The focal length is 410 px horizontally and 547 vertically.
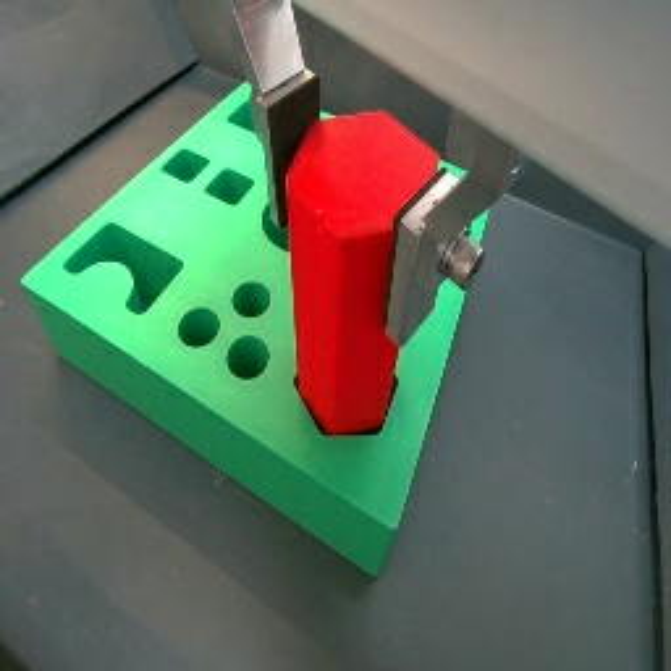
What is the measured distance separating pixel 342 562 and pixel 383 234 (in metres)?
0.14

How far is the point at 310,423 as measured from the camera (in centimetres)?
19.4

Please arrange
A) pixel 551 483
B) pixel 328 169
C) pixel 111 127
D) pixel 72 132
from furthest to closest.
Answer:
pixel 111 127 > pixel 72 132 > pixel 551 483 > pixel 328 169

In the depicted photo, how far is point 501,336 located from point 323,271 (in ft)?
0.70

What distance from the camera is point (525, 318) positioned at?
311 mm

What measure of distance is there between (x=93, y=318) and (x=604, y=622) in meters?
0.29

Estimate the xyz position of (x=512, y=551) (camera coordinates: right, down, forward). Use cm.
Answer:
(10.0, 8.8, 22.1)

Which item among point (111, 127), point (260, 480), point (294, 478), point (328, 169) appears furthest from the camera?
point (111, 127)

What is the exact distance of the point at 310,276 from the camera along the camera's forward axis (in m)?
0.14

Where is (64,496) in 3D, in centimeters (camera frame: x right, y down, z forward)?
(-14.3, 6.6, 21.9)

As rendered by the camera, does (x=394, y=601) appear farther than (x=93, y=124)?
No

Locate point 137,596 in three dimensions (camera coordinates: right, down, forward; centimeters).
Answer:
(-9.3, 9.6, 19.8)

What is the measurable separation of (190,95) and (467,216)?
0.43 meters

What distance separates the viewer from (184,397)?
20.2 centimetres

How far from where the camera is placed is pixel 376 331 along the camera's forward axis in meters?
0.15

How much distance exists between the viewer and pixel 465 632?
0.20 m

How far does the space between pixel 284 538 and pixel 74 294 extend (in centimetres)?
15.3

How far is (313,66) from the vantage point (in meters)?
0.43

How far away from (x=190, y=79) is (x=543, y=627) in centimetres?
50.0

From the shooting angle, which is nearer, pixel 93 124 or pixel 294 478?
pixel 294 478

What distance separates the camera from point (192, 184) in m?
0.28

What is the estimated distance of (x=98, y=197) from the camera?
349mm

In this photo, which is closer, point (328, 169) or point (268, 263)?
point (328, 169)
